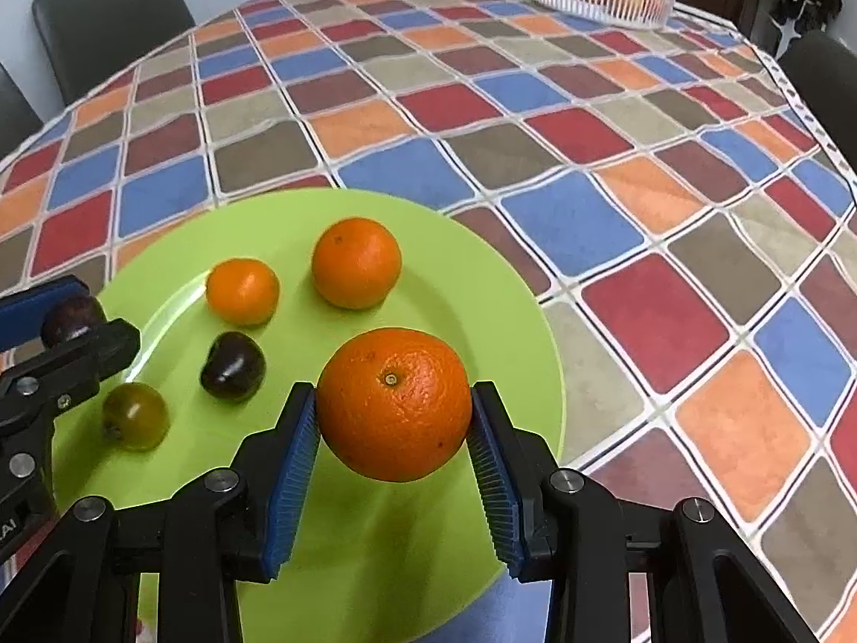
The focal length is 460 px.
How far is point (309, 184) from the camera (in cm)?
28.3
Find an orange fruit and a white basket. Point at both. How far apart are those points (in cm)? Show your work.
Orange fruit: pixel (392, 394), depth ≈ 9.9 cm
White basket: pixel (636, 4), depth ≈ 51.1 cm
Gap across the image ≈ 53.8 cm
Depth gap = 51.1 - 9.9 = 41.2 cm
Straight-line distance = √(gap across the image² + depth gap²) = √(53.8² + 41.2²) = 67.8 cm
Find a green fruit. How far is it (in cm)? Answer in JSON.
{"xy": [135, 420], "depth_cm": 15.1}
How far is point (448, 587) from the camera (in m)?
0.117
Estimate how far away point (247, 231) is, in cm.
23.2
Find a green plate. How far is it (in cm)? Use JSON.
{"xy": [387, 562], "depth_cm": 12.9}
